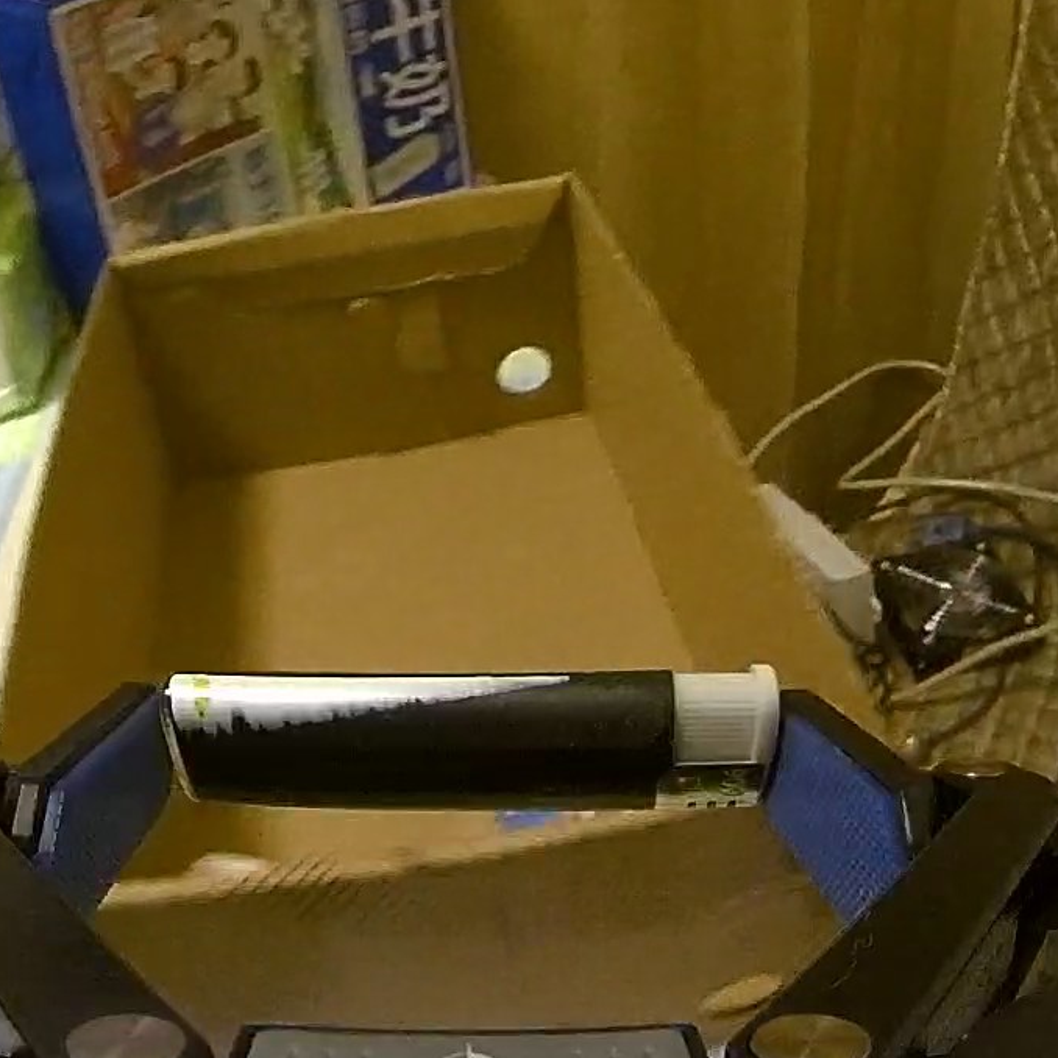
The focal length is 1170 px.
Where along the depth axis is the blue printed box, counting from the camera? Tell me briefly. Roughly 63.7 centimeters.
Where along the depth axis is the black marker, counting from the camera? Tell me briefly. Roughly 12.9 centimeters.
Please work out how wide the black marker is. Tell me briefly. roughly 1.5 centimeters
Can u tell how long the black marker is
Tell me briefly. Roughly 7.0 centimeters.
